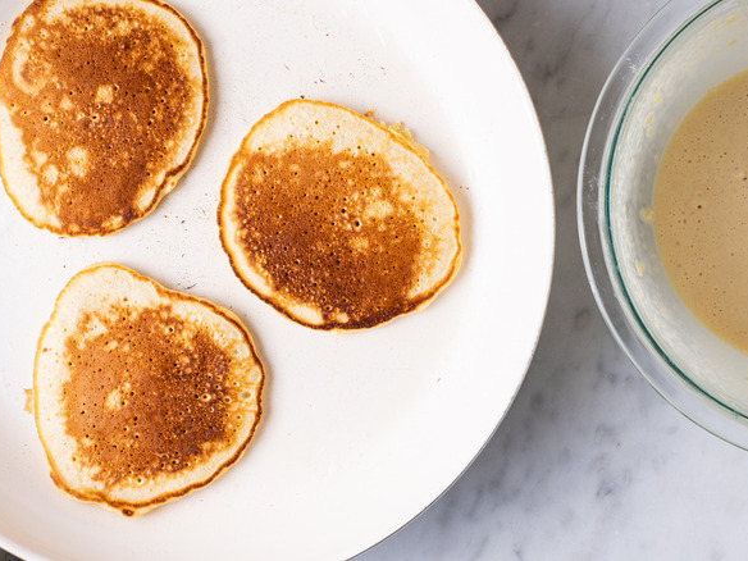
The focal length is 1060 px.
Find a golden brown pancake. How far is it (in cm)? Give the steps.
Position in the image: (141, 390)
Edges: (105, 264), (172, 497)
Apparent size = √((172 - 105)² + (497 - 264)²) = 242 px
Real size ≈ 10.2 cm
Distance = focal length × real size / apparent size = 1060 × 10.2 / 242 = 44.7 cm
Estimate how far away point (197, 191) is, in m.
0.443
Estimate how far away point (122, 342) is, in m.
0.445
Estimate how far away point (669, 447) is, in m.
0.448
